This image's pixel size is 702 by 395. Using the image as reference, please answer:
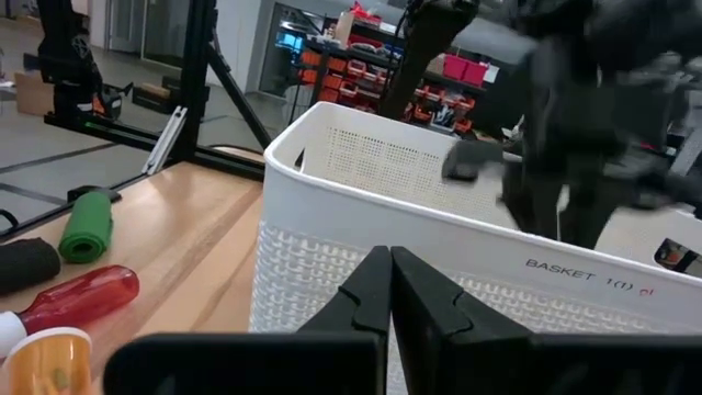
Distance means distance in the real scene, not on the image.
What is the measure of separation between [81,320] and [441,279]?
0.343 m

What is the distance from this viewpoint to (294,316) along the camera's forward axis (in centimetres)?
15.8

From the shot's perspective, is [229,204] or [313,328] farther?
[229,204]

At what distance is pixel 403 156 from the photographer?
1.343 feet

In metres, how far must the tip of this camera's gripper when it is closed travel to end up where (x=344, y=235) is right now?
0.034

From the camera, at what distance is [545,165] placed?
26.5 centimetres

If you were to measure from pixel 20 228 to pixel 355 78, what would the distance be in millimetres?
1964

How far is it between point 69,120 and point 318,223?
2.612 feet

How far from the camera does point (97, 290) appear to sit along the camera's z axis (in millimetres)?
310

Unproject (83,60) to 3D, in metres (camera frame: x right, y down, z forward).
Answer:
(-0.506, -0.260, 0.662)

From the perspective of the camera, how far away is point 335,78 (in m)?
2.266

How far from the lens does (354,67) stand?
2.150 meters

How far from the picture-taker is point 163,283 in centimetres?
37.3

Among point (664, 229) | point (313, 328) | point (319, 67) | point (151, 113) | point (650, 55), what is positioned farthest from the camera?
point (151, 113)

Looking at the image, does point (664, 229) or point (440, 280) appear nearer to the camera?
point (440, 280)

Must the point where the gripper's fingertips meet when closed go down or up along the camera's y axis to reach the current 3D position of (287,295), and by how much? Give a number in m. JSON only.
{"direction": "down", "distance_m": 0.023}

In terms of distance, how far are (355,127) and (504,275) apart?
0.282 m

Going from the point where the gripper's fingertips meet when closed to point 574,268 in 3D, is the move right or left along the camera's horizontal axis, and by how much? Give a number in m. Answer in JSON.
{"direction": "right", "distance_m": 0.081}

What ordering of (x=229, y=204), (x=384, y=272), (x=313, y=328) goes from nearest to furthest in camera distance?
1. (x=313, y=328)
2. (x=384, y=272)
3. (x=229, y=204)

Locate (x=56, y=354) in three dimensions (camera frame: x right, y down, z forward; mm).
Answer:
(-196, 103, 233)

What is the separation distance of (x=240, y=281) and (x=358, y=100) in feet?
6.315

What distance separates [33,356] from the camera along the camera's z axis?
0.745 feet

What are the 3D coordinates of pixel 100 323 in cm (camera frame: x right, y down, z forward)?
(-21.9, 10.8, 30.6)

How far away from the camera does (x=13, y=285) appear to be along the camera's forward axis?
0.304 meters

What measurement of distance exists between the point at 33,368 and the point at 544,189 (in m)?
0.367

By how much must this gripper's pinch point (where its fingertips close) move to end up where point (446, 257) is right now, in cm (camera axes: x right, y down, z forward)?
(2.8, 0.5, 3.5)

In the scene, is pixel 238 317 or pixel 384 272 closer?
pixel 384 272
